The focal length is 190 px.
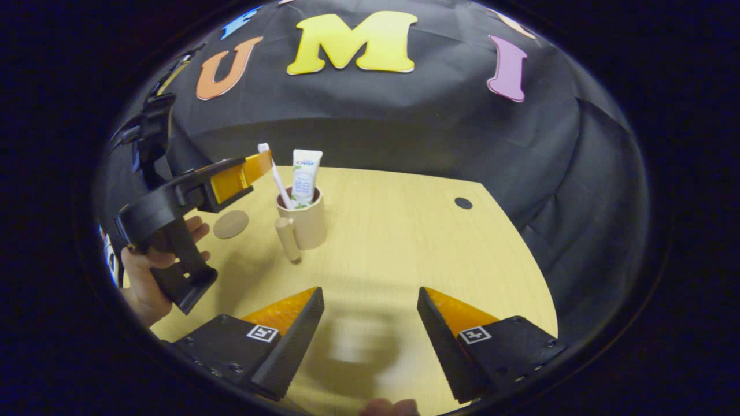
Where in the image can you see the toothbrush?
(276,176)

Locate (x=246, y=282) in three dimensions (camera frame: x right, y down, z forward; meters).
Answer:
(-0.208, 0.132, 0.237)

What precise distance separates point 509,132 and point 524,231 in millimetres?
527

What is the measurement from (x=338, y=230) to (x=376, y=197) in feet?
0.51

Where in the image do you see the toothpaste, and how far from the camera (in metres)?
(304,176), 0.280 metres

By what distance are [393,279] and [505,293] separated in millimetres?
221

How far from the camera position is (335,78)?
365 mm

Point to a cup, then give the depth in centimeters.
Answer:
(287, 238), 25.1 centimeters

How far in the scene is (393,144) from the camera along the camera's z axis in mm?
504

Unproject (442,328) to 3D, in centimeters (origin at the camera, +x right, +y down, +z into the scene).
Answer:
(4.1, 7.6, 8.1)

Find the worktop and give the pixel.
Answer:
(404, 242)

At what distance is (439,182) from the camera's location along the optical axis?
1.802 feet

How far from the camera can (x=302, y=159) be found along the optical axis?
0.896 feet

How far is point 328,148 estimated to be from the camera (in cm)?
52.2

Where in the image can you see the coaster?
(230, 224)

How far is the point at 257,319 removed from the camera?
79 millimetres

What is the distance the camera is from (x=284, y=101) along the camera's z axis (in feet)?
1.33

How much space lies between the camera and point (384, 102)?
407 mm

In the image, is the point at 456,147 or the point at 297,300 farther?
the point at 456,147

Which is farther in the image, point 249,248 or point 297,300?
point 249,248

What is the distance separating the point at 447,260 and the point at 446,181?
0.34 meters

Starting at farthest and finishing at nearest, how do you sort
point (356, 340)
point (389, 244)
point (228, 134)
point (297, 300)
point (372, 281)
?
point (228, 134) > point (389, 244) > point (372, 281) > point (356, 340) > point (297, 300)
